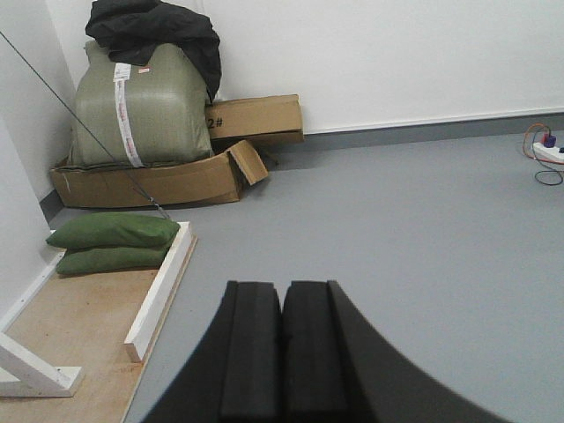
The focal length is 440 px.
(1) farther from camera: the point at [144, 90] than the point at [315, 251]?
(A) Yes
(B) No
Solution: (A) Yes
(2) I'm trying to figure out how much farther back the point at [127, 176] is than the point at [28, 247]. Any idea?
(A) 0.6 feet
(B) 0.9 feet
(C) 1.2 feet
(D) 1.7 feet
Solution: (C) 1.2 feet
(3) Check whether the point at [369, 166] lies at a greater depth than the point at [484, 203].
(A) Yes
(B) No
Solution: (A) Yes
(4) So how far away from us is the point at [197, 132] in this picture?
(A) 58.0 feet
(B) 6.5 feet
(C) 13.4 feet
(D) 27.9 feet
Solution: (B) 6.5 feet
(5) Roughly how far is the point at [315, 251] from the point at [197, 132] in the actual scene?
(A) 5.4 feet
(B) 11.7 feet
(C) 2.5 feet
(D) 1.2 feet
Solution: (C) 2.5 feet
